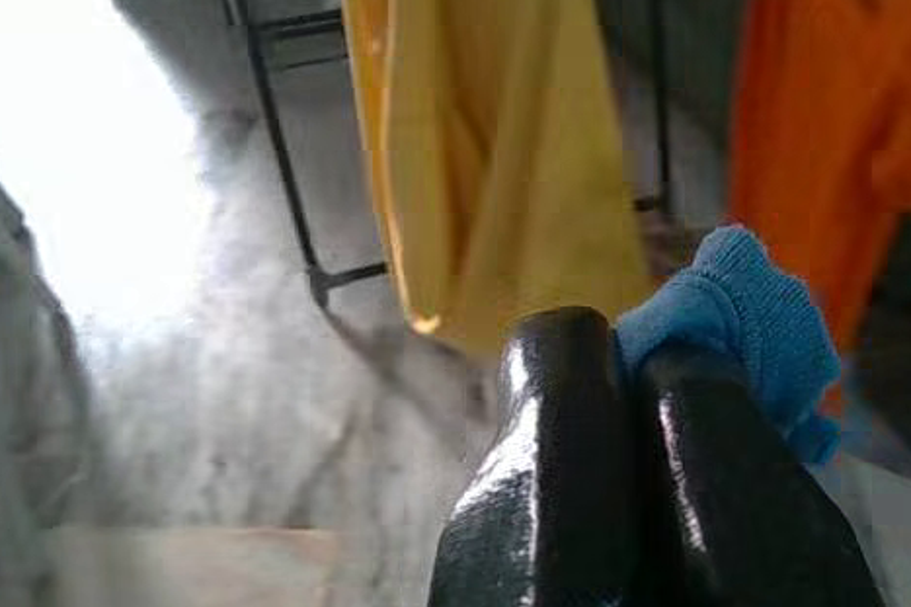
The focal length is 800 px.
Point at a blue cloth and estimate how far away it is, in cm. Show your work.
Location: (742, 317)
Opposite edges: (669, 280), (836, 441)
Size in the image = √((836 - 669)² + (441 - 280)²) = 232 px
Actual size ≈ 2.8 cm
Distance from the camera = focal length × actual size / size in the image = 800 × 2.8 / 232 = 9.7 cm
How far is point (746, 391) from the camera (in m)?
0.078
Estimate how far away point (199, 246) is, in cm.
117.8
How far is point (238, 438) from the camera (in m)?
0.944
